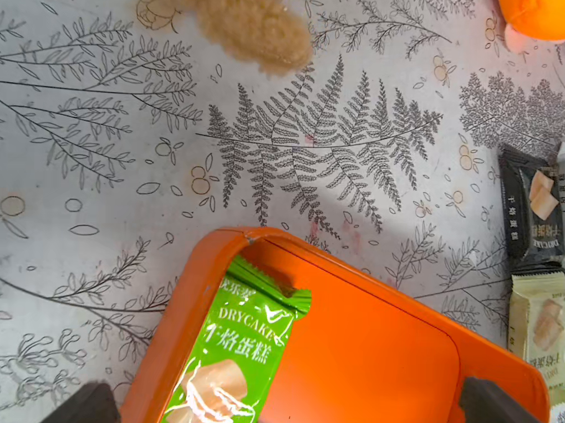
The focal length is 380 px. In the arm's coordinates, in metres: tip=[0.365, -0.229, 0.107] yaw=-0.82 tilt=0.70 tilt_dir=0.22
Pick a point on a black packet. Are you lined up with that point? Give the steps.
Black packet: at (530, 177)
Where the gripper would land if lowered vertically: (219, 336)
Offset right in the picture: about 0.223 m
Offset up in the picture: about 0.075 m
Picture right, in the arm's axes = (cos(yaw), sin(yaw)) = (cos(-0.82), sin(-0.82)) = (0.682, -0.731)
Picture up, in the arm's axes = (-sin(yaw), cos(yaw)) = (0.731, 0.682)
Move = offset right * picture right + offset up * picture up = 0.223 * (0.682, -0.731) + 0.075 * (0.731, 0.682) = (0.207, -0.112) m
Goal = tip + move = (0.365, -0.229) + (0.207, -0.112) = (0.572, -0.341) m
Distance to move = sqrt(0.207^2 + (-0.112)^2) = 0.235 m
Lined up (within 0.02 m)? 0.235 >= 0.02, so no
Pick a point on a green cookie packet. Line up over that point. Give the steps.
Green cookie packet: at (235, 357)
Where the gripper would land if lowered vertically: (219, 336)
Offset right in the picture: about 0.007 m
Offset up in the picture: about -0.008 m
Picture right, in the arm's axes = (cos(yaw), sin(yaw)) = (cos(-0.82), sin(-0.82)) = (0.682, -0.731)
Picture up, in the arm's axes = (-sin(yaw), cos(yaw)) = (0.731, 0.682)
Move = offset right * picture right + offset up * picture up = 0.007 * (0.682, -0.731) + (-0.008) * (0.731, 0.682) = (-0.001, -0.011) m
Goal = tip + move = (0.365, -0.229) + (-0.001, -0.011) = (0.364, -0.240) m
Distance to move = sqrt((-0.001)^2 + (-0.011)^2) = 0.011 m
Lined up to begin with (within 0.02 m)? 0.011 < 0.02, so yes
